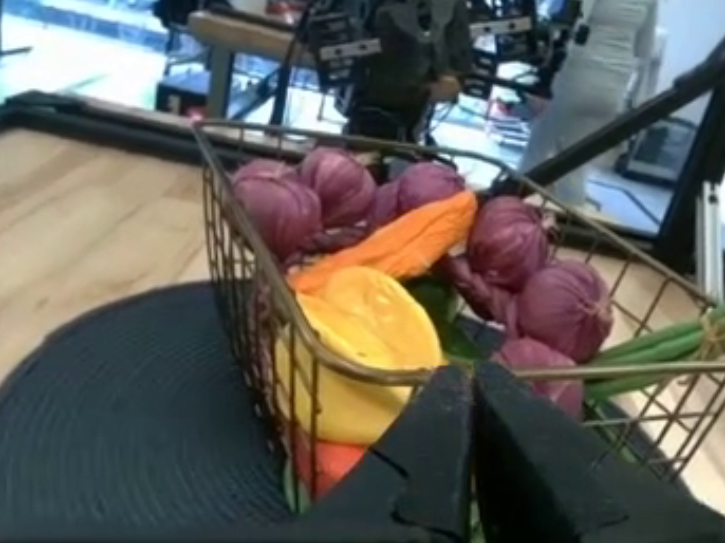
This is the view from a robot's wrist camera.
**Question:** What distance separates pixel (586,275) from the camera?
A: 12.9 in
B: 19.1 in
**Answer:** A: 12.9 in

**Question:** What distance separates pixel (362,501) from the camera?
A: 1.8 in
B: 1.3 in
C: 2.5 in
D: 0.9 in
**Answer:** C: 2.5 in

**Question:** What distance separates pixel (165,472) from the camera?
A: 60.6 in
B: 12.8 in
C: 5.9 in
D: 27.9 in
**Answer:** B: 12.8 in

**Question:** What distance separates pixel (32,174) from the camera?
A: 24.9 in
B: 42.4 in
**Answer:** A: 24.9 in

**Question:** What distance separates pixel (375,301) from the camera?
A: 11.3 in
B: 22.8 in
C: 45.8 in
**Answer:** A: 11.3 in

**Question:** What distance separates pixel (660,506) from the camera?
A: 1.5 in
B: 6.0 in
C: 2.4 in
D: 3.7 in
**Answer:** C: 2.4 in

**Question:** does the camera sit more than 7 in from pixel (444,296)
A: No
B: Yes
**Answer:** B: Yes

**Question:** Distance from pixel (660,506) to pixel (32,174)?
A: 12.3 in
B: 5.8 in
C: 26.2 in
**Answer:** C: 26.2 in

